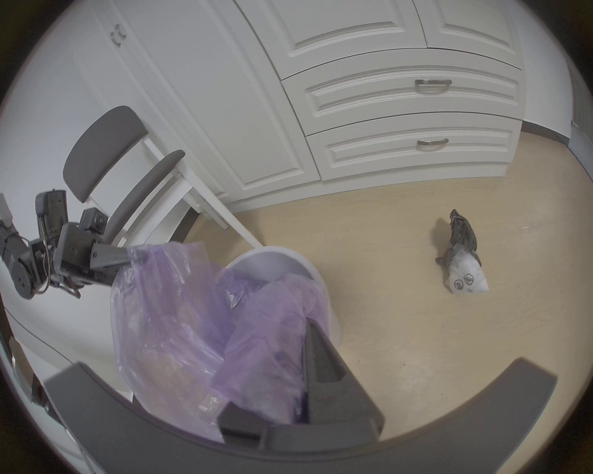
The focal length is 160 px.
<question>How far from the camera would you say pixel [321, 97] is?</question>
<answer>The estimated depth of pixel [321, 97] from the camera is 349mm.</answer>
<question>Is it more than 200mm from the camera to pixel [163, 140]? Yes or no?</question>
<answer>yes</answer>
<question>I need to know if pixel [285, 164] is closer than 440mm to the camera. Yes or no?</question>
<answer>no</answer>
<question>Report the depth value at pixel [380, 279].</question>
<answer>The picture puts pixel [380, 279] at a depth of 382mm.</answer>
